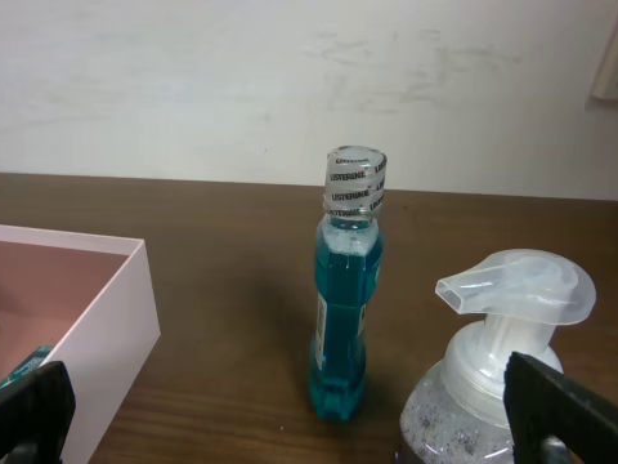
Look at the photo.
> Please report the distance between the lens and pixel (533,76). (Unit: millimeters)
I'd estimate 539 millimeters.
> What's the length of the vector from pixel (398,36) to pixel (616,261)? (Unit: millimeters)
Estimated: 354 millimeters.
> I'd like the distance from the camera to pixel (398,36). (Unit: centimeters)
Its depth is about 51.9 centimeters.
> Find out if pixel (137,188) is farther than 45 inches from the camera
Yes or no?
No.
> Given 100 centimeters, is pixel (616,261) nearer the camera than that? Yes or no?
Yes.
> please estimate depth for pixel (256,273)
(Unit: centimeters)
The depth is 42.7 centimeters.
